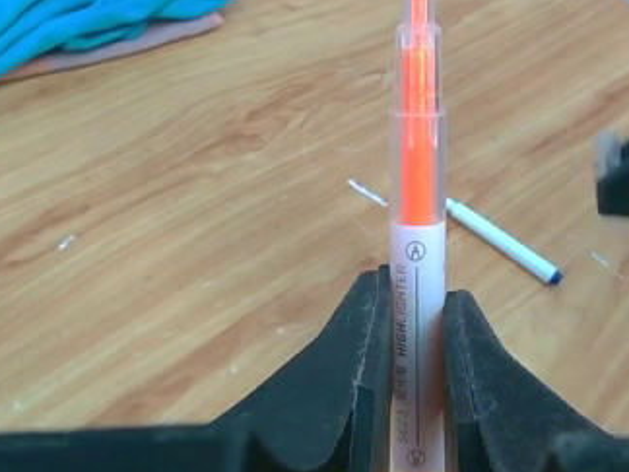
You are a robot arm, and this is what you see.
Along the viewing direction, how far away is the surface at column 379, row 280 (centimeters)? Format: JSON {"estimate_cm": 14.4}
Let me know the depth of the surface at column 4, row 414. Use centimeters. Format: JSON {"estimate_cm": 31.2}
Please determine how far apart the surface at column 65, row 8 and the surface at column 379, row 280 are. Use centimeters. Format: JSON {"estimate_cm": 33.7}
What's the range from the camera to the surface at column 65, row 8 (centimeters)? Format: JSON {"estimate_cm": 42.0}
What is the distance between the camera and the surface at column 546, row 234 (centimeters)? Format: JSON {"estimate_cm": 43.4}
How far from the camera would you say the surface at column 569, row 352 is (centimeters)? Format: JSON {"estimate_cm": 38.4}
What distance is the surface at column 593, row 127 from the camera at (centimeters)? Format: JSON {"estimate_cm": 50.8}
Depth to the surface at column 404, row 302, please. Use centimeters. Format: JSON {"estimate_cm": 13.2}
